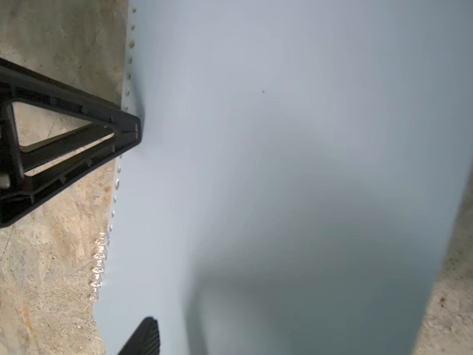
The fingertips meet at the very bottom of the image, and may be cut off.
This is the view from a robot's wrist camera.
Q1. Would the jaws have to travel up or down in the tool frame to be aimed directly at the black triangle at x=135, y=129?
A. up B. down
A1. A. up

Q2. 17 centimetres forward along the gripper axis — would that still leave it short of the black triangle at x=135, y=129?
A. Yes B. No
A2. B. No

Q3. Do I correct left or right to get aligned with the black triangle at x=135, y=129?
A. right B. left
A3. B. left

